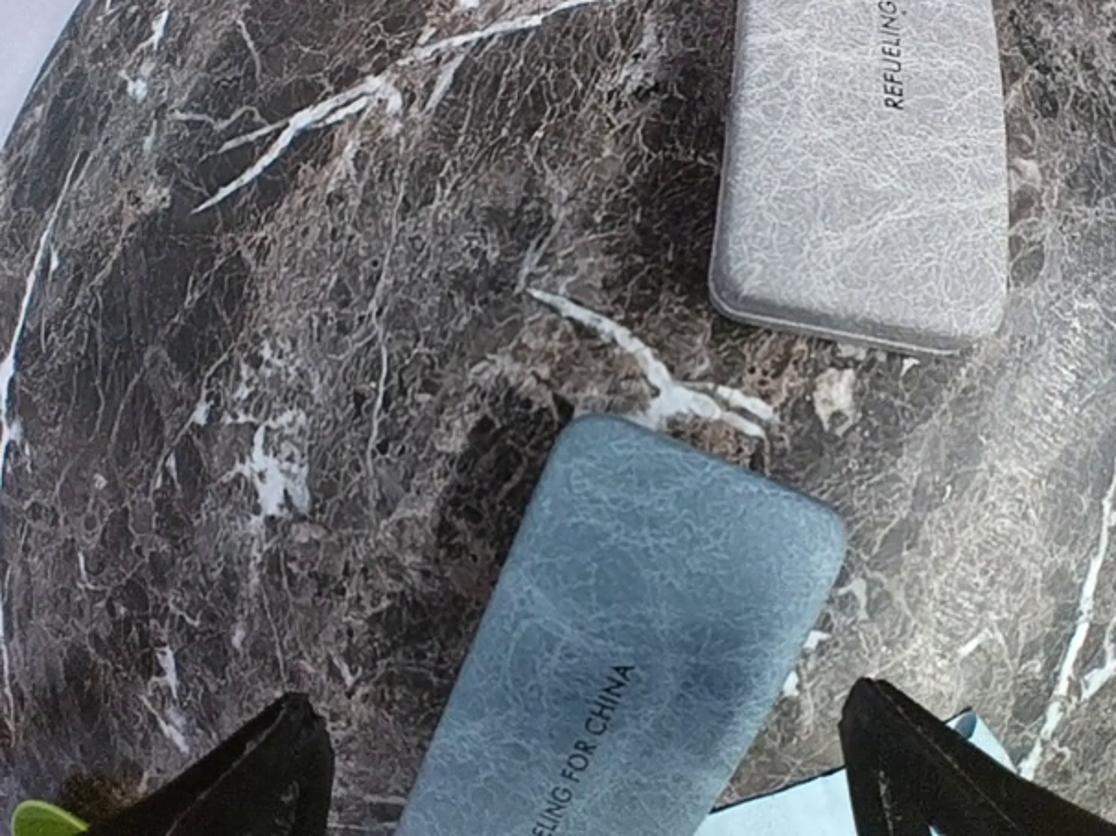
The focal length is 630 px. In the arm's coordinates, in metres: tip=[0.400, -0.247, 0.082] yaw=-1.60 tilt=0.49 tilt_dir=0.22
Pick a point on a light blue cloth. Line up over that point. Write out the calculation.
Light blue cloth: pixel (813, 807)
Going straight down, the gripper lands at: (608, 664)
Offset right in the picture ≈ 0.056 m
Offset up in the picture ≈ -0.062 m
Picture right, in the arm's axes = (cos(yaw), sin(yaw)) = (cos(-1.60), sin(-1.60)) = (-0.029, -1.000)
Picture up, in the arm's axes = (-sin(yaw), cos(yaw)) = (1.000, -0.029)
Move = offset right × picture right + offset up × picture up = 0.056 × (-0.029, -1.000) + (-0.062) × (1.000, -0.029) = (-0.064, -0.054) m
Target = tip + move = (0.400, -0.247) + (-0.064, -0.054) = (0.336, -0.301) m
Distance to move = √((-0.064)² + (-0.054)²) = 0.084 m
Lined up before moving (within 0.02 m)? 0.084 ≥ 0.02, so no
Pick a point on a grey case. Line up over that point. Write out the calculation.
Grey case: pixel (669, 577)
Going straight down, the gripper lands at: (608, 664)
Offset right in the picture ≈ 0.013 m
Offset up in the picture ≈ 0.019 m
Picture right, in the arm's axes = (cos(yaw), sin(yaw)) = (cos(-1.60), sin(-1.60)) = (-0.029, -1.000)
Picture up, in the arm's axes = (-sin(yaw), cos(yaw)) = (1.000, -0.029)
Move = offset right × picture right + offset up × picture up = 0.013 × (-0.029, -1.000) + 0.019 × (1.000, -0.029) = (0.019, -0.014) m
Target = tip + move = (0.400, -0.247) + (0.019, -0.014) = (0.419, -0.261) m
Distance to move = √(0.019² + (-0.014)²) = 0.024 m
Lined up before moving (within 0.02 m)? 0.024 ≥ 0.02, so no
